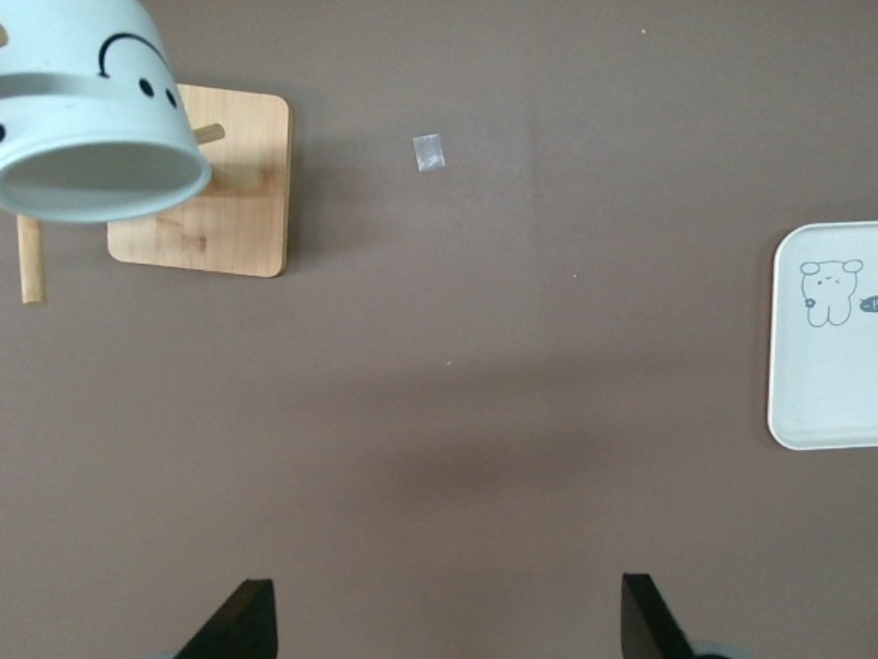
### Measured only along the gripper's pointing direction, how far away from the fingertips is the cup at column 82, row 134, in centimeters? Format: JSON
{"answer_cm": 9.8}

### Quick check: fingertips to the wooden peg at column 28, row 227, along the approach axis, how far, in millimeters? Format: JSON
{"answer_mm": 159}

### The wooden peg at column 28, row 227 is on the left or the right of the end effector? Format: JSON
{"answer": "left"}

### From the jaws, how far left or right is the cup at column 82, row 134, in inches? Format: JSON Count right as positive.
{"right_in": -6.4}

